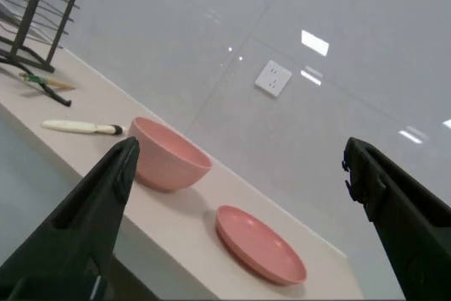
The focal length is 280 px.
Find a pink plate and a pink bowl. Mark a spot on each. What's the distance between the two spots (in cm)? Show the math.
Pink plate: pixel (252, 240), depth: about 46.8 cm
Pink bowl: pixel (174, 164), depth: about 37.1 cm
Offset across the image: about 17.5 cm
Depth offset = 46.8 - 37.1 = 9.7 cm
Distance = sqrt(offset across the image^2 + depth offset^2) = sqrt(17.5^2 + 9.7^2) = 20.0 cm
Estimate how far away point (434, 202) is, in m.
0.083
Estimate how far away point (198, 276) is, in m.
0.282
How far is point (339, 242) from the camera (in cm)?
76.7
